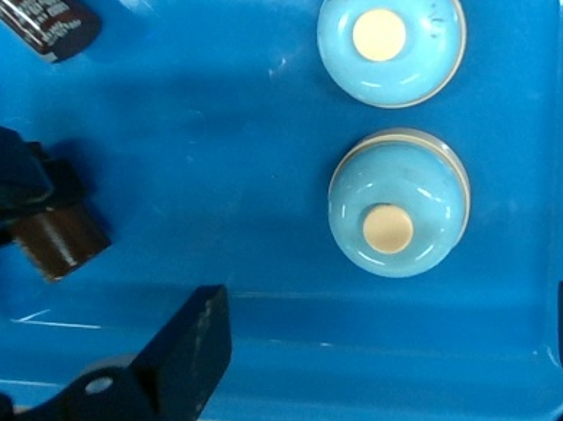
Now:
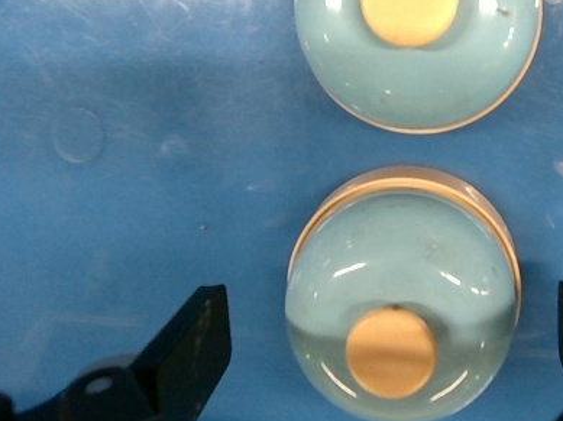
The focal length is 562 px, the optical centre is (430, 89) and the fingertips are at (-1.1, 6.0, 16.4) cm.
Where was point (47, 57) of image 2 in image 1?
[167, 74]
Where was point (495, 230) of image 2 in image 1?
[447, 161]
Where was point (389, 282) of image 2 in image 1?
[384, 192]
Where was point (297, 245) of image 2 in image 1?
[332, 180]
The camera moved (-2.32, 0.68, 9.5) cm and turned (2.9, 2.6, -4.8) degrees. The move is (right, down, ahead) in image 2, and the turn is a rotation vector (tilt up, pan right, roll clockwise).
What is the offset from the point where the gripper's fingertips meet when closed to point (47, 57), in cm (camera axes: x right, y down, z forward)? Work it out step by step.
Same point in image 1: (167, 74)
Lens distortion: small
Corrected for the turn = (167, 74) rotated by (-2.9, -2.6, 4.8) degrees = (137, 79)
Parallax in x = 137 - 47 = 90 px
Pixels from centre = 137 - 430 = -293 px
Depth = (focal length × move right - pixels from centre × move ahead) / parallax = (562 × (-2.32) - (-293) × 9.5) / 90 = (-1303.84 - (-2783.5)) / 90 = 1479.66 / 90 = 16.4 cm
Right of the camera = (x - centre x) × depth / focal length = (47 - 430) × 16.4 / 562 = -11.2 cm
Down from the camera = (y - centre y) × depth / focal length = (57 - 89) × 16.4 / 562 = -0.9 cm
Offset = (right, down, depth) - fingertips = (-11.2, -0.9, 16.4) - (-1.1, 6.0, 16.4) = (-10.1, -6.9, 0.0) cm
Between the fingers? no
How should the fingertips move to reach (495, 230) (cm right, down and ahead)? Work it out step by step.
Same point in image 1: (447, 161)
Lens distortion: small
Corrected for the turn = (447, 161) rotated by (-2.9, -2.6, 4.8) degrees = (414, 190)
Parallax in x = 414 - 495 = -81 px
Pixels from centre = 414 - 430 = -16 px
Depth = (focal length × move right - pixels from centre × move ahead) / parallax = (562 × (-2.32) - (-16) × 9.5) / (-81) = (-1303.84 - (-152)) / (-81) = -1151.84 / (-81) = 14.2 cm
Right of the camera = (x - centre x) × depth / focal length = (495 - 430) × 14.2 / 562 = 1.6 cm
Down from the camera = (y - centre y) × depth / focal length = (230 - 89) × 14.2 / 562 = 3.6 cm
Offset = (right, down, depth) - fingertips = (1.6, 3.6, 14.2) - (-1.1, 6.0, 16.4) = (2.7, -2.4, -2.2) cm
Between the fingers? no
